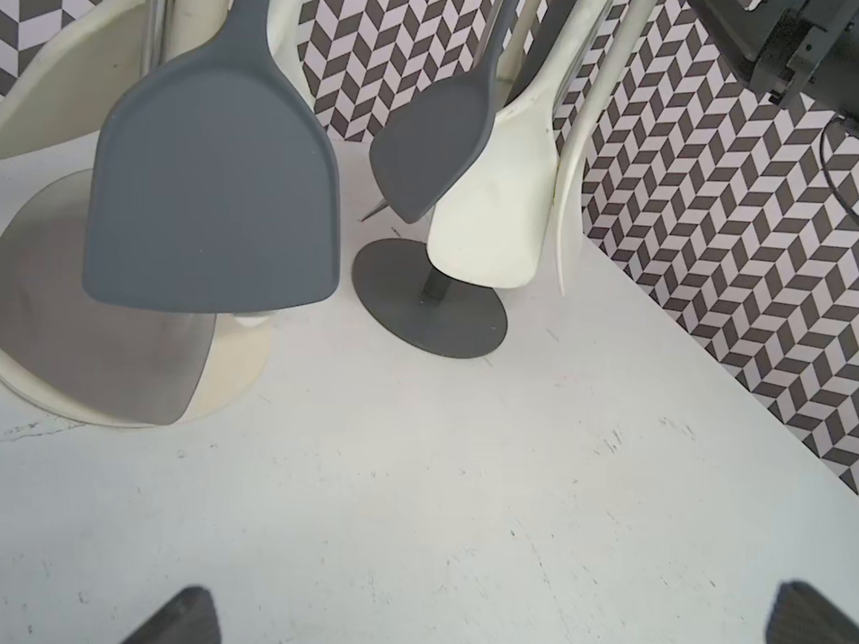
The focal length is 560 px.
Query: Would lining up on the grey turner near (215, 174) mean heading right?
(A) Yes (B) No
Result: B
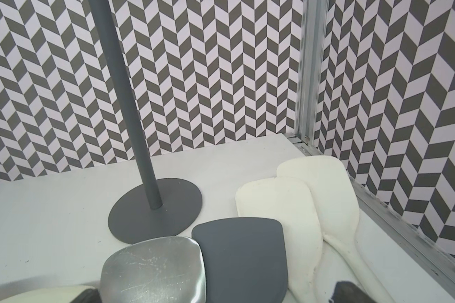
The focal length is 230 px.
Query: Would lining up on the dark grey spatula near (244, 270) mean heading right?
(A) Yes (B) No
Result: A
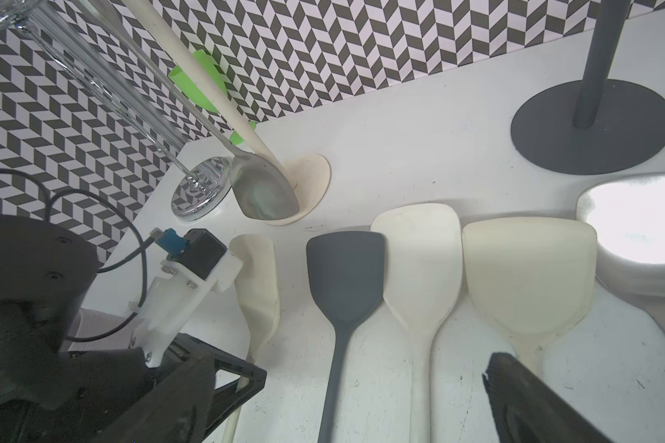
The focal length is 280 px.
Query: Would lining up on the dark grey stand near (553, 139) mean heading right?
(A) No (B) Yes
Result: B
